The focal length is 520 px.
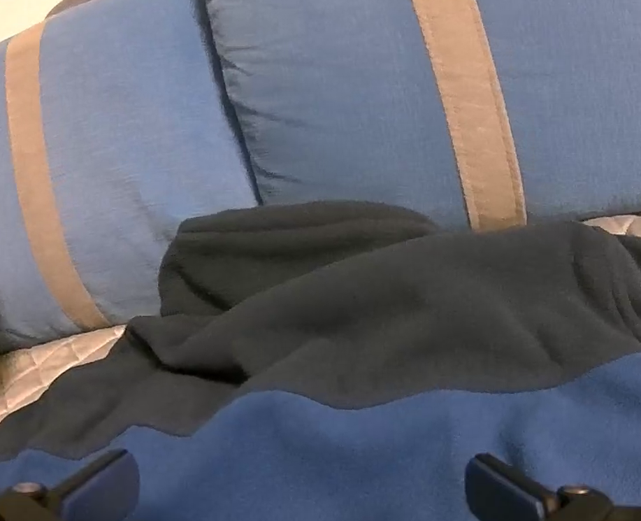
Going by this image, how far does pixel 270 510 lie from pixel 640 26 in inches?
15.42

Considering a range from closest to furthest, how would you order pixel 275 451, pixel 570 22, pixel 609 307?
pixel 275 451, pixel 609 307, pixel 570 22

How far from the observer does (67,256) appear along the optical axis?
44.3 centimetres

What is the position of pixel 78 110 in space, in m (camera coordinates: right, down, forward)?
(-0.212, -0.141, 0.419)

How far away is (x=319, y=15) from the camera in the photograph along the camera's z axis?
1.189ft

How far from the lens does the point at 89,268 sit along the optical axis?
1.465 ft

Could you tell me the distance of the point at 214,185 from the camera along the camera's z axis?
42.3 cm

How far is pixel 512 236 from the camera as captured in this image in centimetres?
29.4

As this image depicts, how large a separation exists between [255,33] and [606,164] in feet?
0.915

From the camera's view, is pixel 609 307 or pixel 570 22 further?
pixel 570 22

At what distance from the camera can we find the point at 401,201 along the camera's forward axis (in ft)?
1.262

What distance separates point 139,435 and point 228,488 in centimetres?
7.1

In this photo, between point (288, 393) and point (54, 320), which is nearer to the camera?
point (288, 393)

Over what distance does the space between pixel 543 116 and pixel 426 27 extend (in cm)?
10.3

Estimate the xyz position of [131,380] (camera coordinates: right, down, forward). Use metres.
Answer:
(-0.134, 0.082, 0.346)

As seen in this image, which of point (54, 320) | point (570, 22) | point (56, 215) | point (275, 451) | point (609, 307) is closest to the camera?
point (275, 451)

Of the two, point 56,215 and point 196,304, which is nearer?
point 196,304

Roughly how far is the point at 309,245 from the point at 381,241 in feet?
0.136

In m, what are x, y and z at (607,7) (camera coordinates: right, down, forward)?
(0.203, -0.189, 0.302)

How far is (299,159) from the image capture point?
39.7 cm

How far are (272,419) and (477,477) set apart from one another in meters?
0.141

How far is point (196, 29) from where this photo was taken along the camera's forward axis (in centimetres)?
42.5

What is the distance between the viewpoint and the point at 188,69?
0.422 meters
